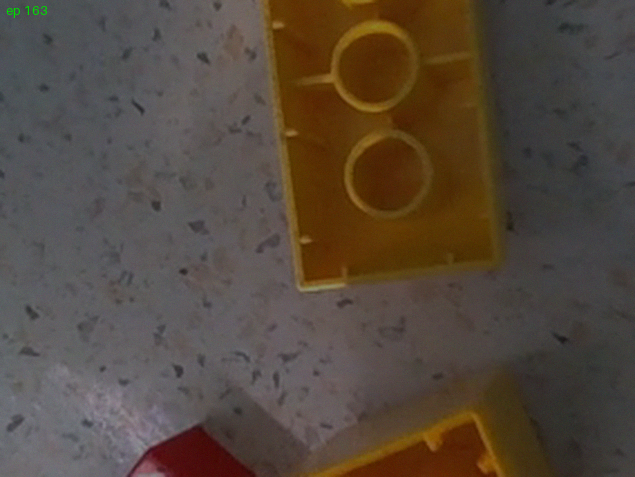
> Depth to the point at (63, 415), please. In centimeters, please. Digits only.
17.3
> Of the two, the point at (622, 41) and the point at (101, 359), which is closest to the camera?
point at (622, 41)
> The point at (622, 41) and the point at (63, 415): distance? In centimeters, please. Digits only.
12.2
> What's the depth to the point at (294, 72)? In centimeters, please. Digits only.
13.7
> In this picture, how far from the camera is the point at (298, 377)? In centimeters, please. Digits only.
15.9
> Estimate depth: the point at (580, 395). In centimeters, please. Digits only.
14.5
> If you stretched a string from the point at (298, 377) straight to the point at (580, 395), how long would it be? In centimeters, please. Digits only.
5.0
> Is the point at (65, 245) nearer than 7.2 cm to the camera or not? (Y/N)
N.
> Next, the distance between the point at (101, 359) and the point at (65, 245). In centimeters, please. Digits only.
2.2
